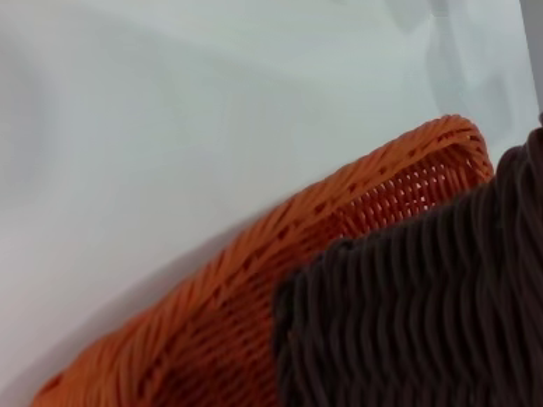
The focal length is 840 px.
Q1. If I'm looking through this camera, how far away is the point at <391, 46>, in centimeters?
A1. Roughly 55.9 centimeters.

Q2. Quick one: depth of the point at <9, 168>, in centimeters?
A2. Roughly 32.9 centimeters.

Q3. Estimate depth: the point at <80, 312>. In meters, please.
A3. Roughly 0.350 meters.

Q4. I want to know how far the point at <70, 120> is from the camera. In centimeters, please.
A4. Roughly 35.3 centimeters.

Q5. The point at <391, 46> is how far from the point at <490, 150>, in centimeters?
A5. Roughly 15.5 centimeters.

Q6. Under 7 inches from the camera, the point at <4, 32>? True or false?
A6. False.

